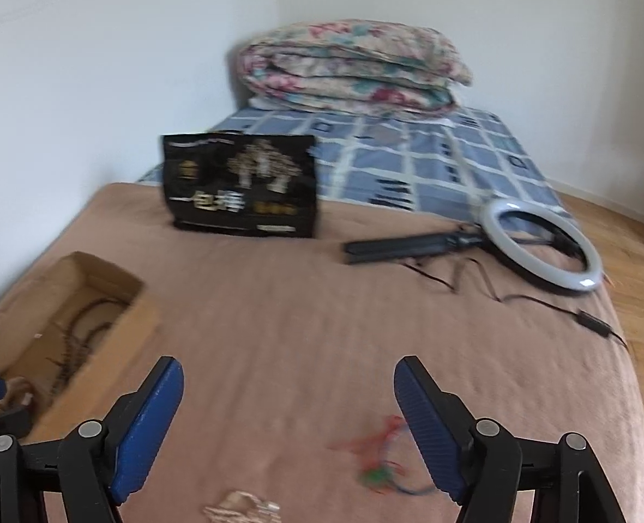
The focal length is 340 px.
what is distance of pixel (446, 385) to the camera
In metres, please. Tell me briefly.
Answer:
Depth: 0.312 m.
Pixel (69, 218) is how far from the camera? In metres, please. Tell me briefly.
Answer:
Its depth is about 0.514 m.
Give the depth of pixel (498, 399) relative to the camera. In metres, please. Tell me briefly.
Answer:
The camera is 0.296 m from pixel (498, 399).
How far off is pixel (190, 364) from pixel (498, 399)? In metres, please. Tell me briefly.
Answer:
Roughly 0.328 m in a straight line.
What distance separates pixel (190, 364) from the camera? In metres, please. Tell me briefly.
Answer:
About 0.323 m from the camera.
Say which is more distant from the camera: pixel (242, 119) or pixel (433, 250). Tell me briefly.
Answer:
Pixel (242, 119) is further away.
